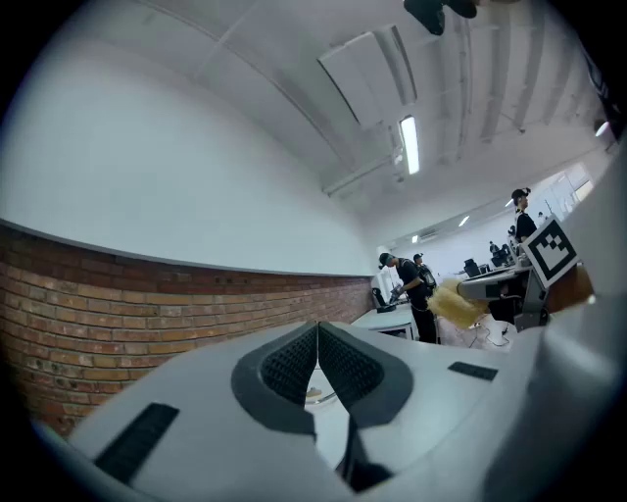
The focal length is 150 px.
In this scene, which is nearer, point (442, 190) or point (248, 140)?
point (248, 140)

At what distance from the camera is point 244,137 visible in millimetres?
1113

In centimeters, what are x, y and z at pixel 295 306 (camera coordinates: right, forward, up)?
(-17.9, 122.7, -49.4)

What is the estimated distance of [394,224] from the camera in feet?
11.341

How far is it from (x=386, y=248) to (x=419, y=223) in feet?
4.010

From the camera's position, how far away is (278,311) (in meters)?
1.070

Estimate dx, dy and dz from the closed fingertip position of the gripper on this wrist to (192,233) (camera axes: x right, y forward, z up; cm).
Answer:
(-62.4, 50.1, 13.2)

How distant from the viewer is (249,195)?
1005 millimetres

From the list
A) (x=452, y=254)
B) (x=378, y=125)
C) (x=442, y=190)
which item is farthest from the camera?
(x=452, y=254)

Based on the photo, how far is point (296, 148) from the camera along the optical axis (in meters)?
1.791

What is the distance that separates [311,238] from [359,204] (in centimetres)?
246.6

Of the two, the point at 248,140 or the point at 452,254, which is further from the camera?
the point at 452,254

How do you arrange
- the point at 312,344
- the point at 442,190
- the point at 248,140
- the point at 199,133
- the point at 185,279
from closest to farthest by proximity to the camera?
the point at 312,344
the point at 185,279
the point at 199,133
the point at 248,140
the point at 442,190

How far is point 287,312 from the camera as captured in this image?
1136 millimetres

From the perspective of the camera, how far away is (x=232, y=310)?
78.7 cm

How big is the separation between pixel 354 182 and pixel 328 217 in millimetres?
756

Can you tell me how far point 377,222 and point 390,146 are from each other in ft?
7.003

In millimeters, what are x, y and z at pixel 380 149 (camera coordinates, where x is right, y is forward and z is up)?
(1115, 2156, 1731)

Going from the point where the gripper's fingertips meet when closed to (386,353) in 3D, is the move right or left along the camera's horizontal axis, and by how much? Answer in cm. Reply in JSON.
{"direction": "right", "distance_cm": 2.8}

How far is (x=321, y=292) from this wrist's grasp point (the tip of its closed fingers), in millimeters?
1577

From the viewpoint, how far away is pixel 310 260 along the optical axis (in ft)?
4.577

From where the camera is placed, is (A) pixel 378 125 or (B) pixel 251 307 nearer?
(B) pixel 251 307

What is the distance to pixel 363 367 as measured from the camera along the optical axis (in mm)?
64

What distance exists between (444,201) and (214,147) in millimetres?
4330

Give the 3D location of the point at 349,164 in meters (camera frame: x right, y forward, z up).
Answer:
(0.574, 2.323, 1.478)

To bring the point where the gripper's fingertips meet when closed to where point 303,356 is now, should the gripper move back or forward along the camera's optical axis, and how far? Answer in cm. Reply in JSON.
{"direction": "back", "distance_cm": 2.2}

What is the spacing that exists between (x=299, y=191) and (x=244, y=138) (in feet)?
2.638
